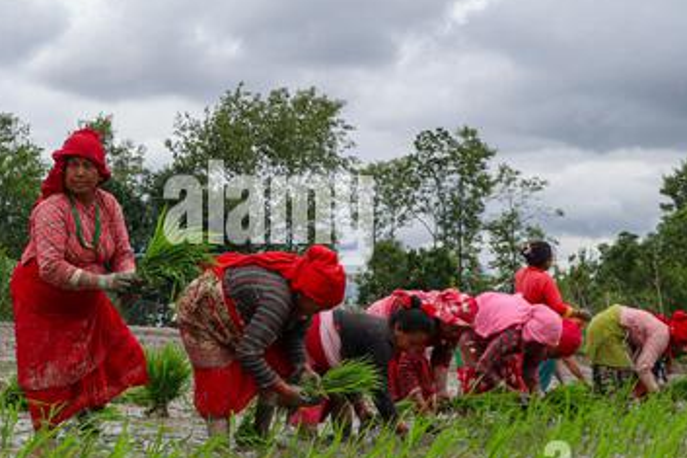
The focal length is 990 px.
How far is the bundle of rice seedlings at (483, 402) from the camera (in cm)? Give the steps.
Edge pixels: (448, 406), (523, 398)
Physical span ≈ 37.7 cm
Apparent span = √((523 − 448)² + (406 − 398)²) = 75 px
Distance from the camera = focal length × physical span / apparent span = 990 × 37.7 / 75 = 497.6 cm
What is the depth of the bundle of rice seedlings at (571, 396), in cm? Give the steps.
Edge pixels: (542, 400), (591, 390)
Physical span ≈ 26.6 cm
Apparent span = √((591 − 542)² + (400 − 390)²) = 50 px
Distance from the camera = focal length × physical span / apparent span = 990 × 26.6 / 50 = 526.7 cm
